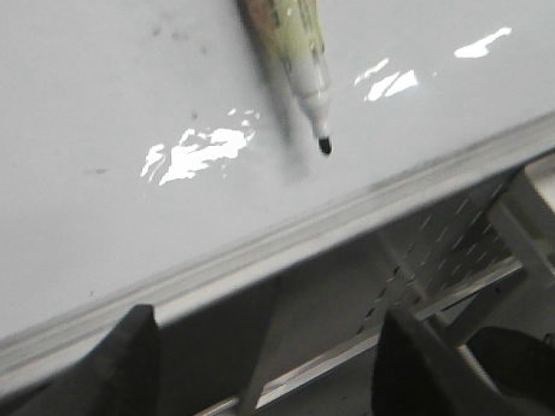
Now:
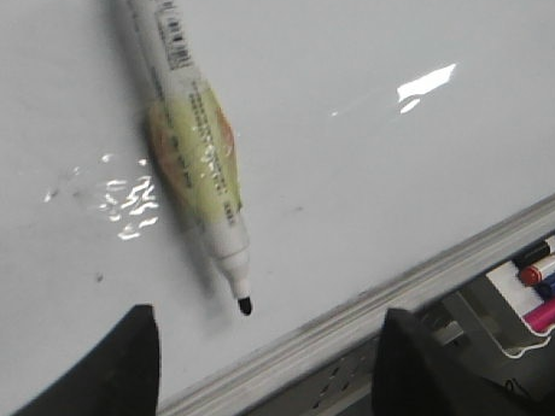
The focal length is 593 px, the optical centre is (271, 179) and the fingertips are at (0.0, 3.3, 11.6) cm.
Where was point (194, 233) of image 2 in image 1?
[278, 82]
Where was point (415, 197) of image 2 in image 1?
[483, 72]
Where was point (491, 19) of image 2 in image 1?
out of view
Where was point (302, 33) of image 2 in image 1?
out of view
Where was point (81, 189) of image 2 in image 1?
[179, 31]
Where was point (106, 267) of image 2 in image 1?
[200, 106]
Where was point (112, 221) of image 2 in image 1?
[206, 63]
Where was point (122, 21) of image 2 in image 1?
out of view
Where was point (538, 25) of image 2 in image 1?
out of view
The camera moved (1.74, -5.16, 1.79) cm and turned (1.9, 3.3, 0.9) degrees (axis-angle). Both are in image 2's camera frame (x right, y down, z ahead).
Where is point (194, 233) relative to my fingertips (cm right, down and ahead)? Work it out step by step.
Same point in image 1: (278, 82)
Lens distortion: small
With the camera's turn undone = (278, 82) rotated by (-1.9, -3.3, -0.9) degrees = (243, 102)
Shift in y = 102 - 233 = -131 px
Pixels from centre = 102 - 179 = -77 px
Depth = (focal length * move down - pixels from centre * move ahead) / shift = (593 * (-5.16) - (-77) * 1.79) / (-131) = (-3059.88 - (-137.83)) / (-131) = -2922.05 / (-131) = 22.3 cm
Right of the camera = (x - centre x) * depth / focal length = (194 - 271) * 22.3 / 593 = -2.9 cm
Down from the camera = (y - centre y) * depth / focal length = (233 - 179) * 22.3 / 593 = 2.0 cm
Offset = (right, down, depth) - fingertips = (-2.9, 2.0, 22.3) - (0.0, 3.3, 11.6) = (-2.9, -1.3, 10.7) cm
Is that point where the fingertips would close? no
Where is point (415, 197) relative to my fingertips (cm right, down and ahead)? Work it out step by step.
Same point in image 1: (483, 72)
Lens distortion: small
With the camera's turn undone = (483, 72) rotated by (-1.9, -3.3, -0.9) degrees = (443, 91)
Shift in y = 91 - 197 = -106 px
Pixels from centre = 91 - 179 = -88 px
Depth = (focal length * move down - pixels from centre * move ahead) / shift = (593 * (-5.16) - (-88) * 1.79) / (-106) = (-3059.88 - (-157.52)) / (-106) = -2902.36 / (-106) = 27.4 cm
Right of the camera = (x - centre x) * depth / focal length = (415 - 271) * 27.4 / 593 = 6.7 cm
Down from the camera = (y - centre y) * depth / focal length = (197 - 179) * 27.4 / 593 = 0.8 cm
Offset = (right, down, depth) - fingertips = (6.7, 0.8, 27.4) - (0.0, 3.3, 11.6) = (6.7, -2.5, 15.8) cm
Is that point where the fingertips would close? no
